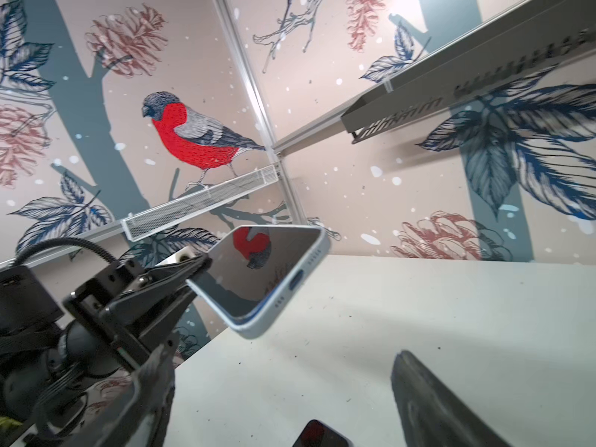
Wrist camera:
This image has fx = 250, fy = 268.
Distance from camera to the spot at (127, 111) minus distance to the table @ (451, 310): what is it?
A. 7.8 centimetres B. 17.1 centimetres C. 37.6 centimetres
B
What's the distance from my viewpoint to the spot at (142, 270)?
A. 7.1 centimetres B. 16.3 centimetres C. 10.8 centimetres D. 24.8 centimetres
D
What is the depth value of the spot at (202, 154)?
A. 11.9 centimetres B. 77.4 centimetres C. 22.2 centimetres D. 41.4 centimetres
B
